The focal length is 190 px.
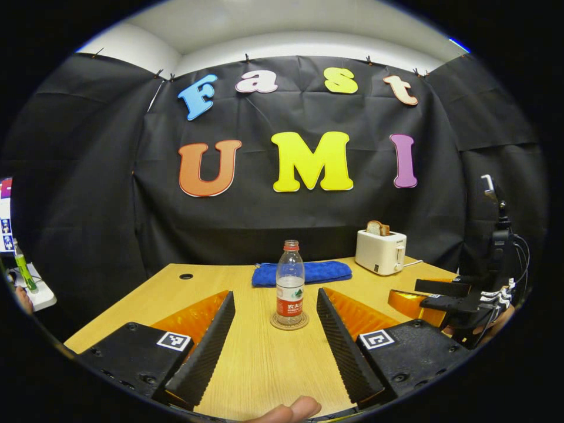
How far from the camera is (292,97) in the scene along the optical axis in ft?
2.36

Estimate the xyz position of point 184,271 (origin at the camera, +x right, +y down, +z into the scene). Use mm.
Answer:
(-379, 261, 624)

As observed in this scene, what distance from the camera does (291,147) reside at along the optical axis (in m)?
0.72

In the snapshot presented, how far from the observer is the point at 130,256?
0.63 m

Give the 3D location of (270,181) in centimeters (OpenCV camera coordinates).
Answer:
(-4.5, -13.6, 73.4)

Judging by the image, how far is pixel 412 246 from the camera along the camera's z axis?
72.3 centimetres

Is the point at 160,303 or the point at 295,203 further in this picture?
the point at 295,203

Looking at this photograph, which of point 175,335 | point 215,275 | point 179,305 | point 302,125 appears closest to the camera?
point 175,335

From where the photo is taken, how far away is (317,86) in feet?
2.36

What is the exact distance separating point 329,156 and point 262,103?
0.41m

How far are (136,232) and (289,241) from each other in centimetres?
77.4

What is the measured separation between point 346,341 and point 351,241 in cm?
74.2

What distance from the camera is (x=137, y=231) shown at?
68.9 cm

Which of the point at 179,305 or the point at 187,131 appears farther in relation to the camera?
the point at 187,131

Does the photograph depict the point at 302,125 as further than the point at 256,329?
Yes

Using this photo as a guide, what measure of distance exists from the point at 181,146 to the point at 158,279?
2.160 feet

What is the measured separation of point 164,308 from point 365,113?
1137 mm

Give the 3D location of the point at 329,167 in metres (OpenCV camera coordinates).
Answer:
(0.195, -0.206, 0.730)

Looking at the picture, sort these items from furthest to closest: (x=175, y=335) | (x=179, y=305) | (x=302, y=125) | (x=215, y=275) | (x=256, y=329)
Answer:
(x=302, y=125)
(x=215, y=275)
(x=179, y=305)
(x=256, y=329)
(x=175, y=335)

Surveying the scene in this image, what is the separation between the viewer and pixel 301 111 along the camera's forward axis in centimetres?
72.4

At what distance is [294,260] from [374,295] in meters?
0.29

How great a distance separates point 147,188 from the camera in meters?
0.70

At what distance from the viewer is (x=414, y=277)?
494 mm
